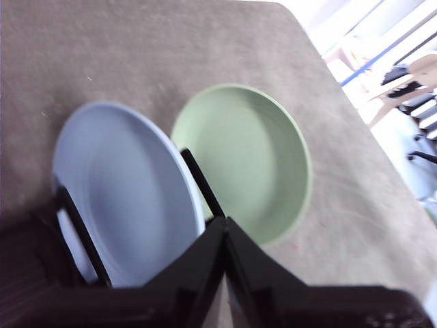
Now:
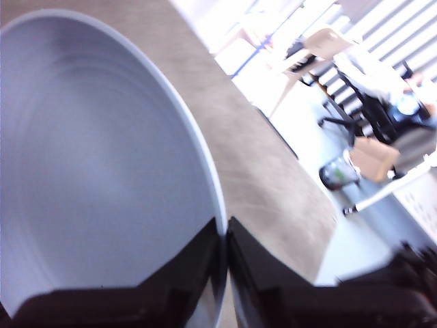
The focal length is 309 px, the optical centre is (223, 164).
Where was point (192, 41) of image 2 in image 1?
[310, 51]
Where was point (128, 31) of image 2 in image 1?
[257, 35]
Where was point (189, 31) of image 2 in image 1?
[308, 41]
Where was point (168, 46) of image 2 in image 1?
[289, 53]
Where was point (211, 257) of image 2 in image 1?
on the gripper
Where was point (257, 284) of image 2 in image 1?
on the gripper
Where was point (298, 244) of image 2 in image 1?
[404, 266]
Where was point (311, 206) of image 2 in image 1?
[419, 231]
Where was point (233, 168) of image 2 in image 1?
[343, 175]
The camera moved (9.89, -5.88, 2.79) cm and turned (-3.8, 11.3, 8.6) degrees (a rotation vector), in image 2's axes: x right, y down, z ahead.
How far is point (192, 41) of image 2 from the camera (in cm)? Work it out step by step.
Match in image 1: (310, 51)
Lens distortion: small
Without the rotation = (310, 51) rotated by (3.8, -11.3, -8.6) degrees = (229, 24)
Shift in x = 229 - 192 = 37 px
Pixels from centre = 229 - 223 = 6 px
Depth = (focal length × move right - pixels from centre × move ahead) / shift = (309 × 9.89 - 6 × 2.79) / 37 = (3056.01 - 16.74) / 37 = 3039.27 / 37 = 82.1 cm
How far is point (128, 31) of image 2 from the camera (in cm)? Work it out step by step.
Match in image 1: (257, 35)
Lens distortion: small
Without the rotation = (257, 35) rotated by (3.8, -11.3, -8.6) degrees = (174, 10)
Shift in x = 174 - 128 = 46 px
Pixels from centre = 174 - 223 = -49 px
Depth = (focal length × move right - pixels from centre × move ahead) / shift = (309 × 9.89 - (-49) × 2.79) / 46 = (3056.01 - (-136.71)) / 46 = 3192.72 / 46 = 69.4 cm
